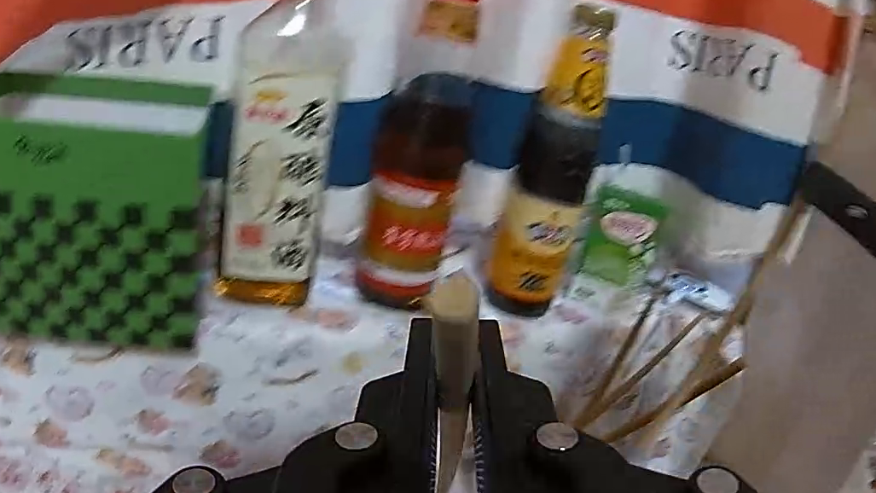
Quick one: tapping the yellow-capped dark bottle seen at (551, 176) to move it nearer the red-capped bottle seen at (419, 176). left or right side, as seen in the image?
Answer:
Right.
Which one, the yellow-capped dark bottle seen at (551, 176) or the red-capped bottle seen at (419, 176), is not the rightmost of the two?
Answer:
The red-capped bottle.
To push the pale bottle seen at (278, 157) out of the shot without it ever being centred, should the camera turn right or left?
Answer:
Right.
